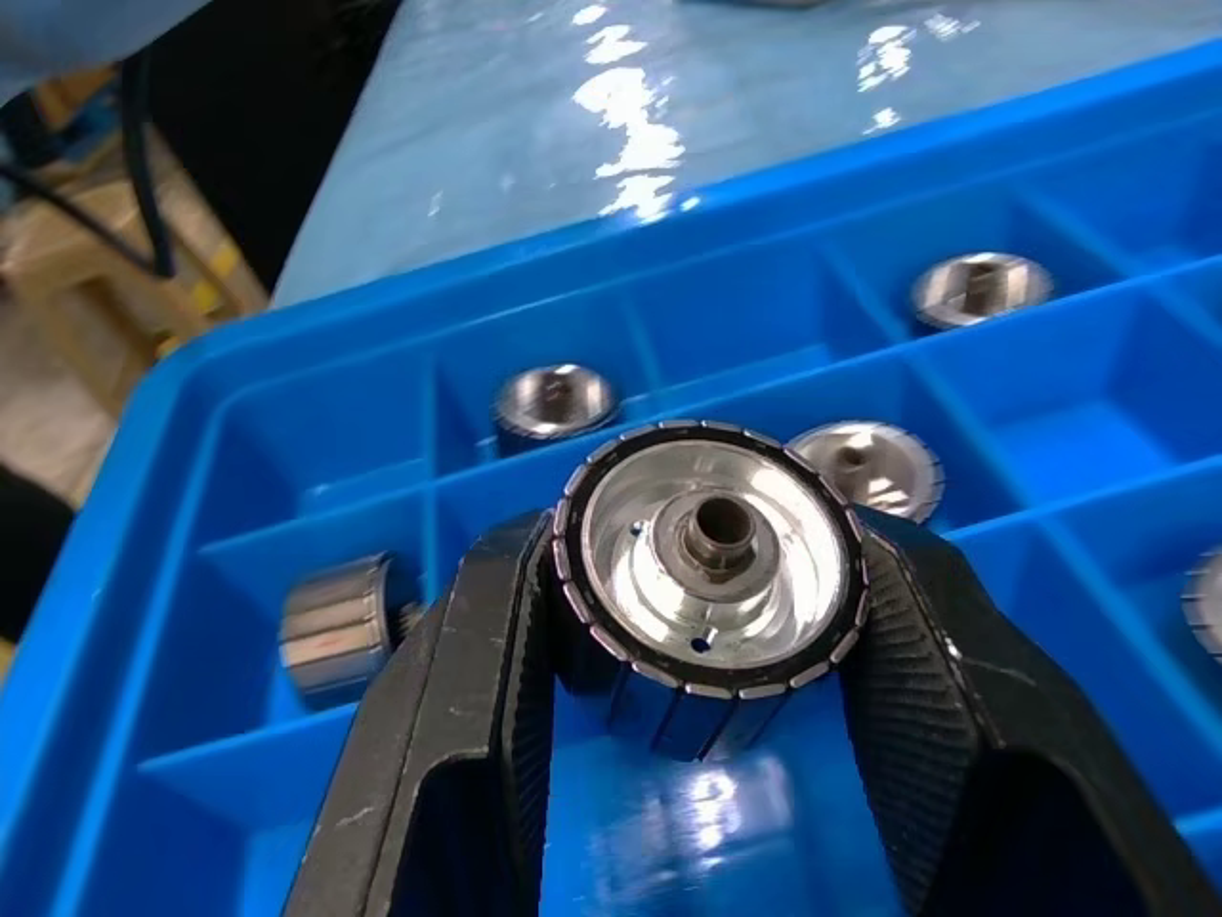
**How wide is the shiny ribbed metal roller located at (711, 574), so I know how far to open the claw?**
To fit around the shiny ribbed metal roller located at (711, 574), the fingers should spread 3.2 cm.

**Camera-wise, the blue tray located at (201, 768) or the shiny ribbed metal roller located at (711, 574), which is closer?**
Comparing how far the blue tray located at (201, 768) and the shiny ribbed metal roller located at (711, 574) are from the camera, the nearer is the shiny ribbed metal roller.

